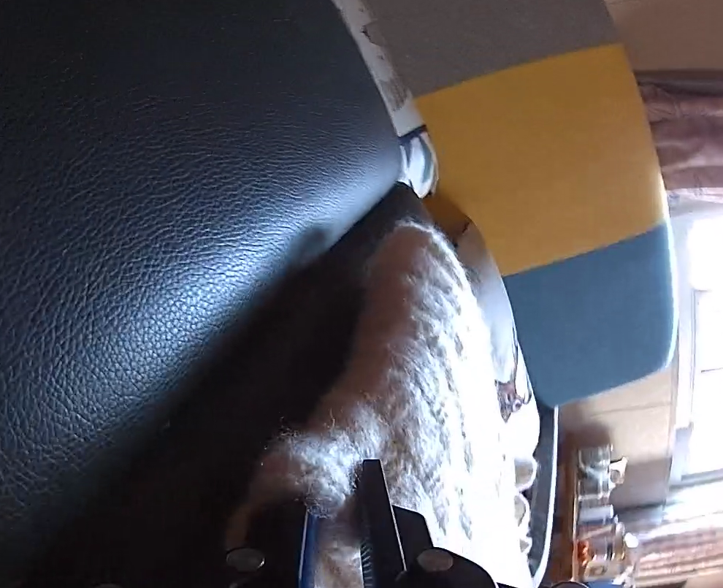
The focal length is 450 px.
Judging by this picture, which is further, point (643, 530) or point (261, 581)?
point (643, 530)

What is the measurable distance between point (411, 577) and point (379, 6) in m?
0.819

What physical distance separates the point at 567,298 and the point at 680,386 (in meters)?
0.780

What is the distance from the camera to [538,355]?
933mm

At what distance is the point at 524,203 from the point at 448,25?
1.163ft

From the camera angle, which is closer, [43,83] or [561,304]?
[43,83]

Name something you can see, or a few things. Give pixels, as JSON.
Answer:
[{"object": "cream sweater", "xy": [426, 352]}]

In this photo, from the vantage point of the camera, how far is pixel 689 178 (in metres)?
0.797

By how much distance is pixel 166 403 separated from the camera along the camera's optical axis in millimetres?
91

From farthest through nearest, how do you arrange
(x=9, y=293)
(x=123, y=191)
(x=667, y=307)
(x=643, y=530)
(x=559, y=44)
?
1. (x=643, y=530)
2. (x=667, y=307)
3. (x=559, y=44)
4. (x=123, y=191)
5. (x=9, y=293)

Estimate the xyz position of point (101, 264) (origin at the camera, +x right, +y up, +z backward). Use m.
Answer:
(-0.053, 0.007, -0.082)

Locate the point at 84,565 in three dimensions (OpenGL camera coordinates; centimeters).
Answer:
(-5.2, -5.0, -6.1)

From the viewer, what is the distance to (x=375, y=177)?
23.2 centimetres

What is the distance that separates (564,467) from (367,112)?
1386 mm

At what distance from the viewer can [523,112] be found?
0.725 m

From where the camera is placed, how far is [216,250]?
115 mm

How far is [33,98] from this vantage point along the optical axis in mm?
71

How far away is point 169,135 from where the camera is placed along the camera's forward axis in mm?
106
